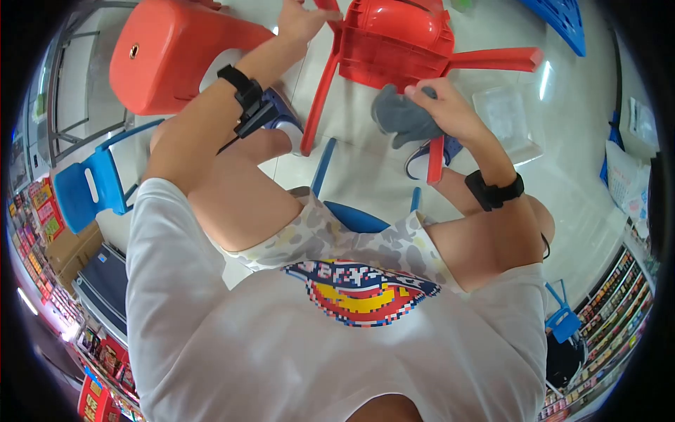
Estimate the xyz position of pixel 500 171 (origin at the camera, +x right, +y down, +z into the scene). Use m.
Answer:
(0.214, -0.047, 0.218)

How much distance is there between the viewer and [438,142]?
52.6cm

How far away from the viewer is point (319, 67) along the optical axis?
634 millimetres

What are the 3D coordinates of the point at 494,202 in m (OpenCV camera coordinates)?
(0.236, -0.008, 0.258)

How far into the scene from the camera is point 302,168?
789 mm

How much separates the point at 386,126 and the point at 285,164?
20.77 inches

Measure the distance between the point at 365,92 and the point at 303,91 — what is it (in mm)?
217

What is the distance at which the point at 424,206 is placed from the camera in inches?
33.40

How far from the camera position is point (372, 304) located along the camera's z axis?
0.276 meters

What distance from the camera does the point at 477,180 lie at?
0.962 feet

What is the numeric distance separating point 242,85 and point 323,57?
539 millimetres

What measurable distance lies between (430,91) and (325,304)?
0.335 m

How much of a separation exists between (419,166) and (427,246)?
41.7cm

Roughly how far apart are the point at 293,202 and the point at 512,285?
418 millimetres

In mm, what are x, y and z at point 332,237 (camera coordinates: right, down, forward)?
(-9, 64, 461)

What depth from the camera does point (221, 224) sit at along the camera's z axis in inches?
12.63

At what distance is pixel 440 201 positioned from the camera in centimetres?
78.0

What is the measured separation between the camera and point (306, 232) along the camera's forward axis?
0.415 meters
